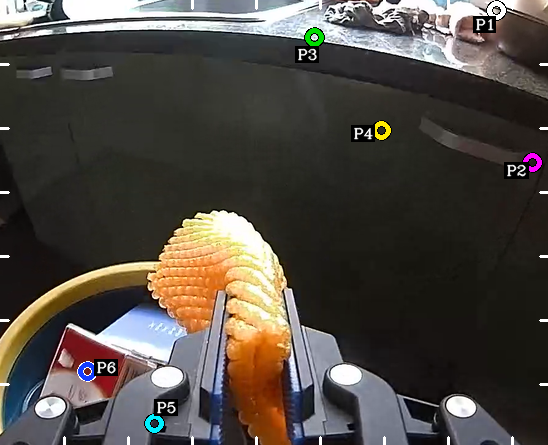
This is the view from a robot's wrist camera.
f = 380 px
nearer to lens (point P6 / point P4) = point P6
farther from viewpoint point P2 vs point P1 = point P1
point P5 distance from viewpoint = 0.062 m
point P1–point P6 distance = 0.621 m
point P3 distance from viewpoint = 0.397 m
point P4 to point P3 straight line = 0.133 m
